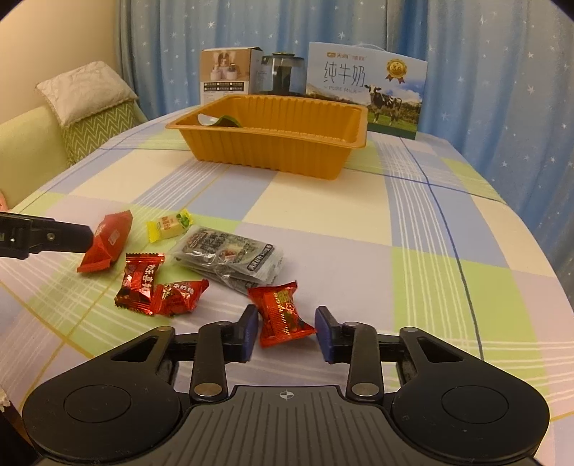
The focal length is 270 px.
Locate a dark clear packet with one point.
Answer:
(230,256)

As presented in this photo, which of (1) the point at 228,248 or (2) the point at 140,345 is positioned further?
(1) the point at 228,248

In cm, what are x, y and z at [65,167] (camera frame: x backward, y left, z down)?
(-95.3, 110.5, -40.0)

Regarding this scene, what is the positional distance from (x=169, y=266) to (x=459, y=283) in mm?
252

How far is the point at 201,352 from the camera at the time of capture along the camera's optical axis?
0.073 meters

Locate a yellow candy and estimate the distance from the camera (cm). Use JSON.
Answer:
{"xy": [169, 226], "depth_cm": 23.2}

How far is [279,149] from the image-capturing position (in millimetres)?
322

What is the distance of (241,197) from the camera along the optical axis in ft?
0.978

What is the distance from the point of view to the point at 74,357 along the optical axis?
0.429 feet

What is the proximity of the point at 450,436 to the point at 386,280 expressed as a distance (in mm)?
179

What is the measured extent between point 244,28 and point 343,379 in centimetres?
114.1

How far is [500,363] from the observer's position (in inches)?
5.48

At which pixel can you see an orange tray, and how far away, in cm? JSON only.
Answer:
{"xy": [273, 154], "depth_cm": 33.3}

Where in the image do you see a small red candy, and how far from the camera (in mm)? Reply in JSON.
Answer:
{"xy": [282, 314], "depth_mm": 156}

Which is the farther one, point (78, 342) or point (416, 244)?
point (416, 244)

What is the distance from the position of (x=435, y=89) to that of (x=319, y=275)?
744mm

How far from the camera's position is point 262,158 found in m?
0.345

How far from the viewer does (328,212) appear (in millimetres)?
283

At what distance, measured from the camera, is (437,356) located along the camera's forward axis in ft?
0.233

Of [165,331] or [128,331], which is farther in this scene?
[128,331]

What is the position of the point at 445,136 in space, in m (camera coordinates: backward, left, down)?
(-0.669, -0.486, -0.342)
